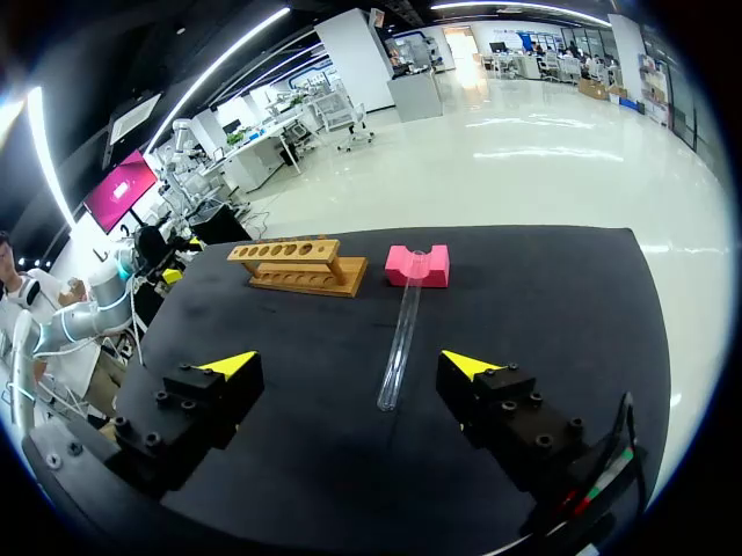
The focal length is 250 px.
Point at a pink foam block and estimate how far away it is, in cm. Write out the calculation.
Location: (434, 271)
Edge pixels: (385, 265), (449, 265)
Span in pixels = 449 - 385 = 64 px
Actual span ≈ 8.2 cm
Depth = focal length * actual span / span in pixels = 250 * 8.2 / 64 = 32.0 cm
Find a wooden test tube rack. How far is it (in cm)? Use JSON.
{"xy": [305, 271], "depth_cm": 41.5}
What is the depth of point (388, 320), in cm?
30.9
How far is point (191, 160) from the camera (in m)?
2.445
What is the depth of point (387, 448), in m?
0.201
